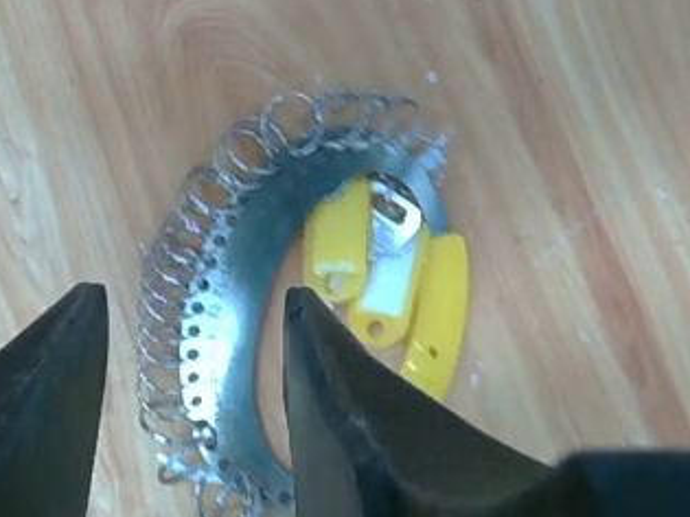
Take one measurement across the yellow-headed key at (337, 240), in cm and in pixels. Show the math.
Physical span ≈ 2.2 cm
Opposite edges: (305, 240), (369, 240)
Apparent span = 369 − 305 = 64 px
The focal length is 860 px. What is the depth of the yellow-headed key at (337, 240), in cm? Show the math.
Depth = focal length × physical span ÷ apparent span = 860 × 2.2 ÷ 64 = 29.6 cm
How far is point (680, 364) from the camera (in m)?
0.291
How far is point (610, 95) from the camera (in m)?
0.299
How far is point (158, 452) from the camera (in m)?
0.302
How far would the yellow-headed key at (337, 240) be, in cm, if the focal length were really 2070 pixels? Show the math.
Depth = focal length × physical span ÷ apparent span = 2070 × 2.2 ÷ 64 = 71.2 cm
